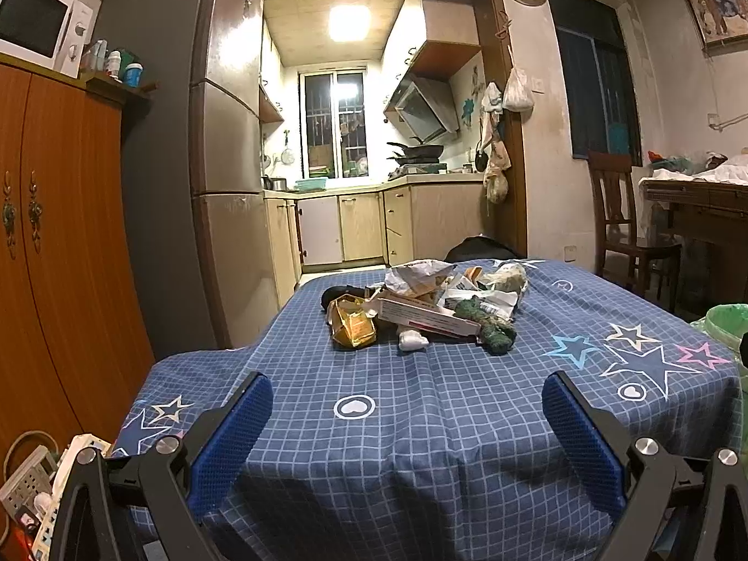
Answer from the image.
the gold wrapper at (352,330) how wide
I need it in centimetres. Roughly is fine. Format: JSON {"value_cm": 5}
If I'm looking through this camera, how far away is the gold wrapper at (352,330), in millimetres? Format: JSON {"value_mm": 401}
